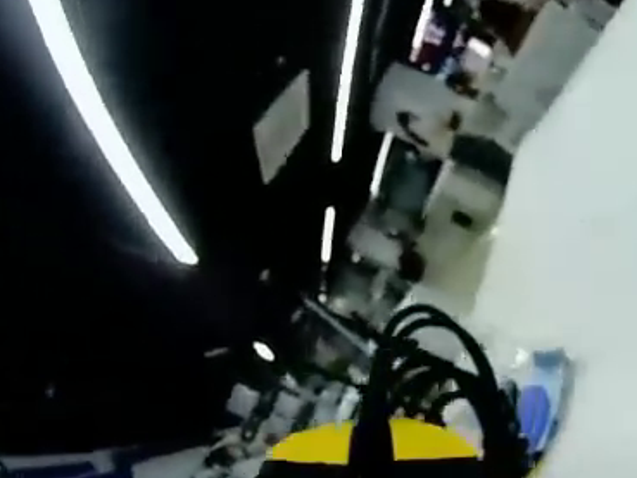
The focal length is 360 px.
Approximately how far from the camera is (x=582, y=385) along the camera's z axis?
318 millimetres

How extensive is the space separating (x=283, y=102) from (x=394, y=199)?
8.580 ft

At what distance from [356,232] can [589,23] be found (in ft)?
16.990

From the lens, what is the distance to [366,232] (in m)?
5.738

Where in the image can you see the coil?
(442,368)

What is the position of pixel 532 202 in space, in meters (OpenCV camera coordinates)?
(0.516, -0.094, 0.778)

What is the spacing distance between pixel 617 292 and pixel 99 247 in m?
3.296

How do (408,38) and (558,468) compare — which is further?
(408,38)

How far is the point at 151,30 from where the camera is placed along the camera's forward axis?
6.810 feet

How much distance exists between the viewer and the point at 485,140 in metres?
3.382

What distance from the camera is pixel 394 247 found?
18.387 feet

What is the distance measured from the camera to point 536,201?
0.759 metres

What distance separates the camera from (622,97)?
1.476 feet

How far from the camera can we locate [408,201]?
5335 mm

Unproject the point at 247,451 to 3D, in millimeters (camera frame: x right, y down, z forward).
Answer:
(-563, 1543, 2334)

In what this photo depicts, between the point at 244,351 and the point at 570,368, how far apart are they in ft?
16.842

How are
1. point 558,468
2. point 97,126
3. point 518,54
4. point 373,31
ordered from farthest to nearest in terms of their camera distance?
1. point 373,31
2. point 97,126
3. point 518,54
4. point 558,468

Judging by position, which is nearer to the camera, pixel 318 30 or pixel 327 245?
pixel 318 30
